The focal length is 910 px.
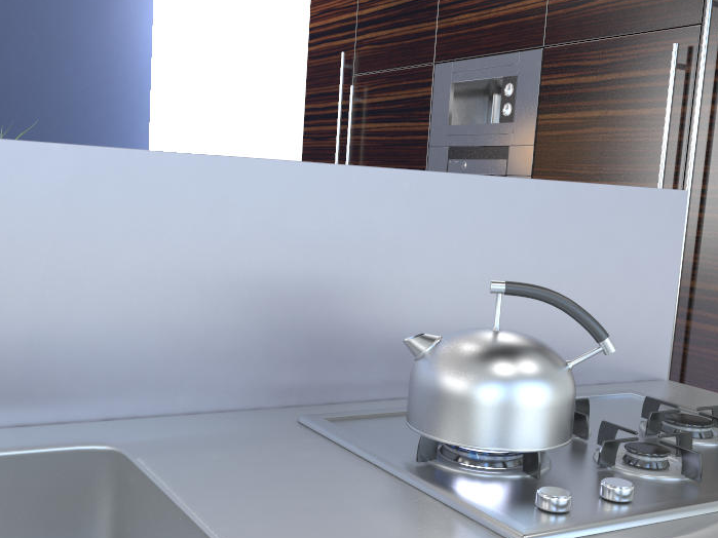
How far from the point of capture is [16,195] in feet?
3.98

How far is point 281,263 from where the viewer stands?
4.67 ft

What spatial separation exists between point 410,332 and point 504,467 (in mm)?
432

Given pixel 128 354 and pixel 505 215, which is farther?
pixel 505 215

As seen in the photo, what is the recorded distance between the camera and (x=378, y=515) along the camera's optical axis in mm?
989

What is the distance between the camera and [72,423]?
1273mm

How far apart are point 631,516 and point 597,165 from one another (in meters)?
2.79

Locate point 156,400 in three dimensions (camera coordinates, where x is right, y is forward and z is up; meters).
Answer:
(-0.30, 1.34, -0.20)

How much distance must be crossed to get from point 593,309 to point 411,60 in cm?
323

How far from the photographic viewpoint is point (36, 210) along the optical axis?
1.23m

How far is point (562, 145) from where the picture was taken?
12.5 feet

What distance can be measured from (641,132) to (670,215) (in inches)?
67.2

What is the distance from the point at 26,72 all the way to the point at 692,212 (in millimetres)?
5649

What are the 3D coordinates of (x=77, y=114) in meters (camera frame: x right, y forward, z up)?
(-2.30, 7.44, 1.26)

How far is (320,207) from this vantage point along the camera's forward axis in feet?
4.75

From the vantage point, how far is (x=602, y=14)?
11.9 feet

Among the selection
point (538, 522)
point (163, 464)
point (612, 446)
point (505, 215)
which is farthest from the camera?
point (505, 215)

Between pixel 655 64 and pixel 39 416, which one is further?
pixel 655 64

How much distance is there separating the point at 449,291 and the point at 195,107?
252 inches

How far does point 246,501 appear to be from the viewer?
1.01 m

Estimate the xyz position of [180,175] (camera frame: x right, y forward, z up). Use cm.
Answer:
(-26, 132, 14)

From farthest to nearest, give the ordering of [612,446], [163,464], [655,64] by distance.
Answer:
[655,64], [612,446], [163,464]

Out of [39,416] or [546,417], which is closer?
[546,417]
